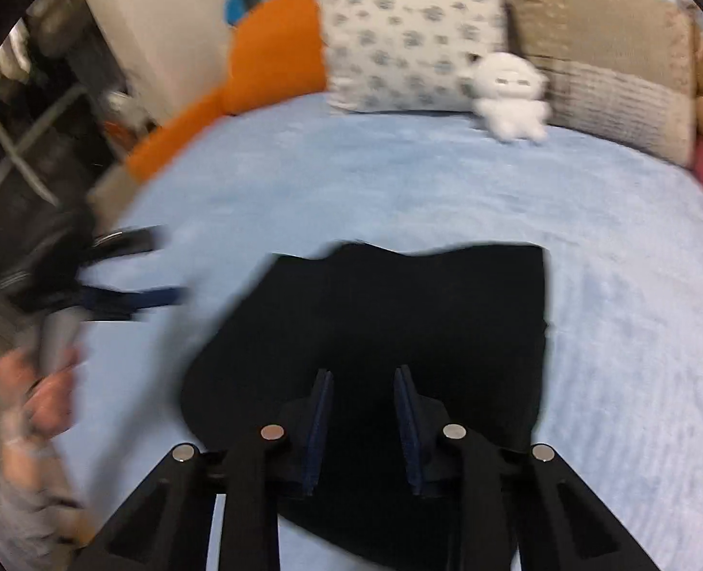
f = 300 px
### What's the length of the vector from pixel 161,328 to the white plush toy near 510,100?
Somewhere around 66.6 cm.

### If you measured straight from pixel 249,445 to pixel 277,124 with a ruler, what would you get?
80.1 cm

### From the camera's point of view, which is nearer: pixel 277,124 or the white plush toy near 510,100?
The white plush toy near 510,100 is nearer the lens.

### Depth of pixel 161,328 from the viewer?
Roughly 39.5 cm from the viewpoint.

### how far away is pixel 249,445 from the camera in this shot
Maybe 6.9 cm.

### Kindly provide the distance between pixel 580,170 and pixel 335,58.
It comes to 51.5 cm.

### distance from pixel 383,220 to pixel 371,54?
Somewhere around 37.4 cm.

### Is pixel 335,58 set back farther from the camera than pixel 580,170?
Yes.

